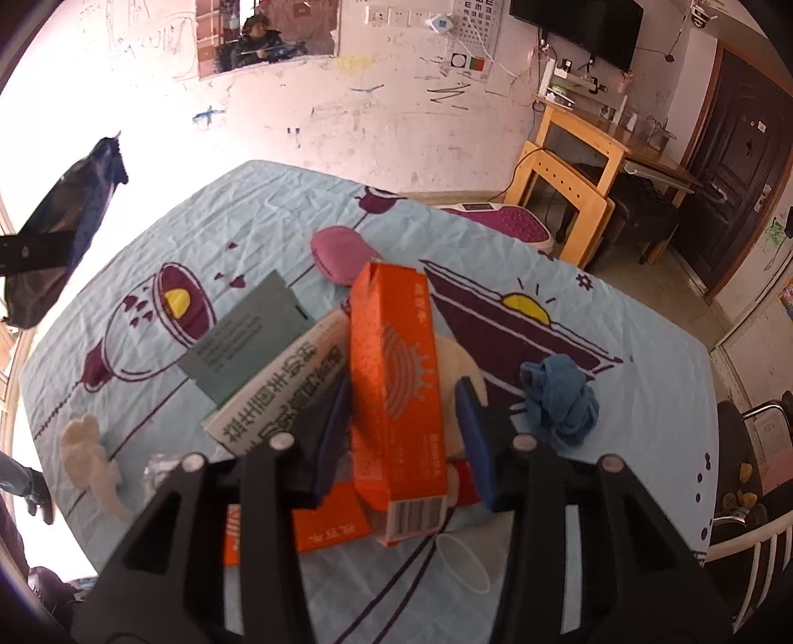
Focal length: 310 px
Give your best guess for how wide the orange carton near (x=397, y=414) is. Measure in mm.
That'd be about 33 mm.
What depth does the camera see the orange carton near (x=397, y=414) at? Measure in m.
Estimated at 0.101 m.
